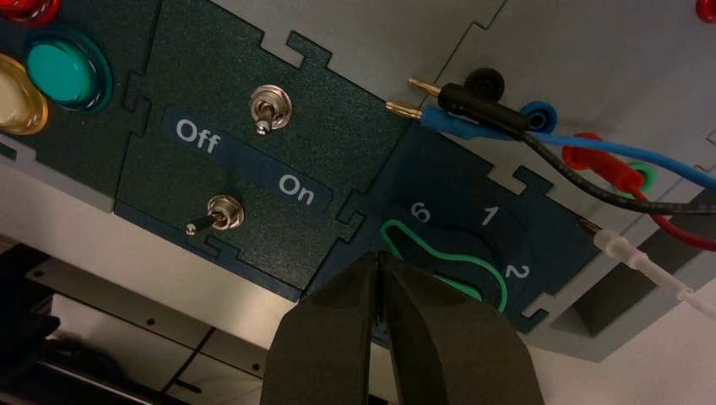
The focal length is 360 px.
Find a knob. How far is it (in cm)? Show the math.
Pixel: (23, 103)
Edge pixels: (24, 68), (24, 134)
Size in the image = 134 - 68 = 66 px
True size: about 2.8 cm
Distance from the camera = focal length * true size / size in the image = 360 * 2.8 / 66 = 15.3 cm
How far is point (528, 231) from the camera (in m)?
0.151
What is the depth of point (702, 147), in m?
0.129
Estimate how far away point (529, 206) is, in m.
0.146
